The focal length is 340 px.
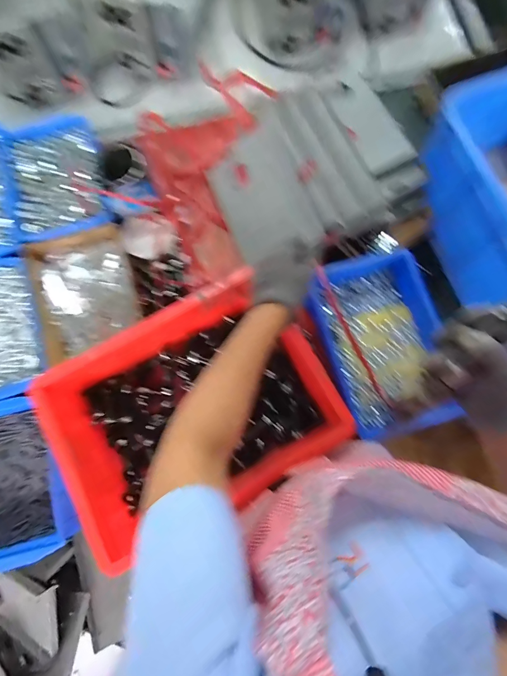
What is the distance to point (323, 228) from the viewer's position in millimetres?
579

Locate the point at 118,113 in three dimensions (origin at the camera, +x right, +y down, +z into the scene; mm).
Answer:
(-297, -494, 738)

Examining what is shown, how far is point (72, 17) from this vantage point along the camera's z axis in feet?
2.489

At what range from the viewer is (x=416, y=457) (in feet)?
3.042

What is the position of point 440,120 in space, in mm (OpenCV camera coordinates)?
(303, -352, 543)

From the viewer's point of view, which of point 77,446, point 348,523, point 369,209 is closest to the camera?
point 348,523

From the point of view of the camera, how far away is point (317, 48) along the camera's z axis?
30.44 inches

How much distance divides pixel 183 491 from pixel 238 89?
863 millimetres

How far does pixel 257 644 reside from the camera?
172mm

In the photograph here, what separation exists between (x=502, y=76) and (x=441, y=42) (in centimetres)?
18.0

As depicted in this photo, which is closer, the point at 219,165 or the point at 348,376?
the point at 348,376

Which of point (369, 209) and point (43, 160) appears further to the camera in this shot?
point (43, 160)

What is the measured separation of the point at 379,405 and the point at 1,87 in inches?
43.06

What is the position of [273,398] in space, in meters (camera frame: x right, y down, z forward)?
(0.036, 0.105, 0.585)

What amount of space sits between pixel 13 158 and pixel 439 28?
98.7 cm

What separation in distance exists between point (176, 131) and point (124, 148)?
159 mm

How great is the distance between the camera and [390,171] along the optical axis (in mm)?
630

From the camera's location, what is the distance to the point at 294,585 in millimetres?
192

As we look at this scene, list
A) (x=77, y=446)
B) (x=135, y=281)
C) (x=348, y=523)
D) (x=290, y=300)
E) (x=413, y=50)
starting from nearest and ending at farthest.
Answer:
(x=348, y=523)
(x=290, y=300)
(x=77, y=446)
(x=135, y=281)
(x=413, y=50)

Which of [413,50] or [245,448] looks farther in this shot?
[413,50]

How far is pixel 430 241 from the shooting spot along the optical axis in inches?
27.08

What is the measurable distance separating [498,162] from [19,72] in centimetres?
107.1

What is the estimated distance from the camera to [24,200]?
0.649 m
